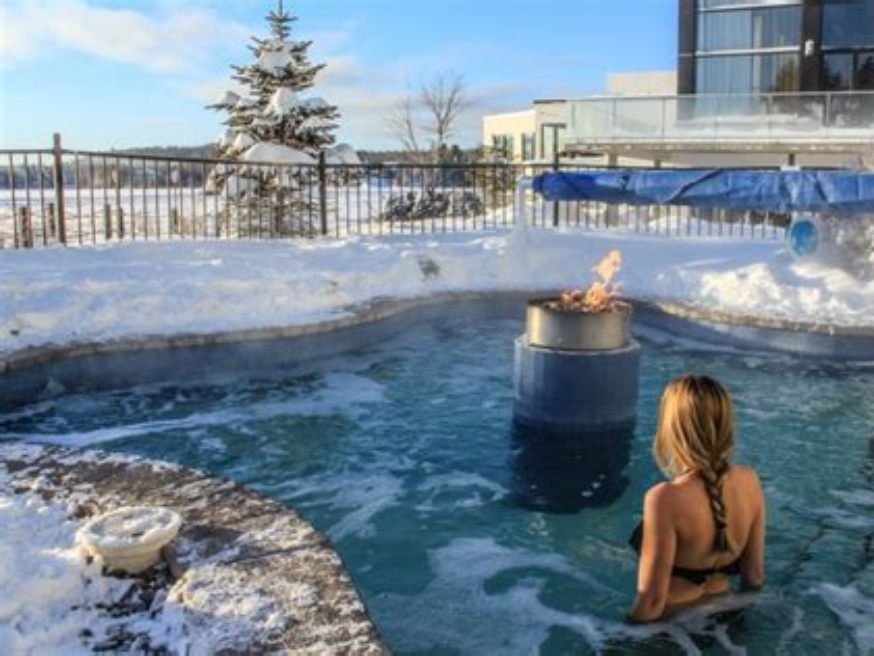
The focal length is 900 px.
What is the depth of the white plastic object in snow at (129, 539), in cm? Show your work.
Edges: (76, 534), (177, 534)
Real size ≈ 35.8 cm
Size in the image = 177 - 76 = 101 px
Distance = focal length · real size / size in the image = 900 · 35.8 / 101 = 319.0 cm
